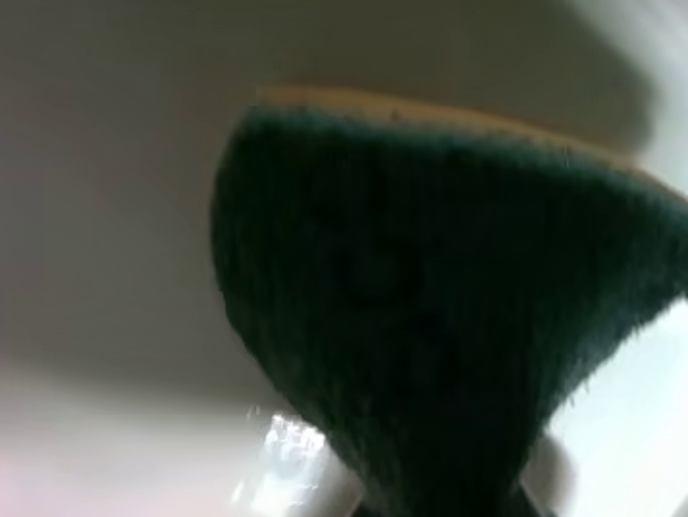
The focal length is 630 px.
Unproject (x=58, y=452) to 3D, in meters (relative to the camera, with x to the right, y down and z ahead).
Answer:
(-0.044, 0.030, 0.105)

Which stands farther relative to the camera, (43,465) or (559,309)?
(43,465)

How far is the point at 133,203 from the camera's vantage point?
90 millimetres

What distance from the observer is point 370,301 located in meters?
0.071

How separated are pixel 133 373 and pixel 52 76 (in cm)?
4.4

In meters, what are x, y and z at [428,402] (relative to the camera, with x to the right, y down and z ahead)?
(0.010, 0.016, 0.070)

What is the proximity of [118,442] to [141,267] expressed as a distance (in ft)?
0.103

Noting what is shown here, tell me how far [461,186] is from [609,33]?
0.040 metres

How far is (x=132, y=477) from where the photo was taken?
109 mm

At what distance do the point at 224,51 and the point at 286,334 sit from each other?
3.7 cm

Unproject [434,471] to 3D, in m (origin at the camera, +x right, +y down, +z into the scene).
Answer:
(0.010, 0.024, 0.069)

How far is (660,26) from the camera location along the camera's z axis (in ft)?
0.280

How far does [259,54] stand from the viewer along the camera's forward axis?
8.3 cm

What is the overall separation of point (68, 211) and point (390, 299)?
0.155 feet

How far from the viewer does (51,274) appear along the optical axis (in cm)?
9.4

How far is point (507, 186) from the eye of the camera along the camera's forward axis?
67mm

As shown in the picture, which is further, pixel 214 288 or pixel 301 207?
pixel 214 288

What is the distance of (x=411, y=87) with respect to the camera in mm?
87

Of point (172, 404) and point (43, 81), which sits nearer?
point (43, 81)

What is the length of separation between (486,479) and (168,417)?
0.057 m

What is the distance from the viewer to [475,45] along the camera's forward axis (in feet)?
0.278
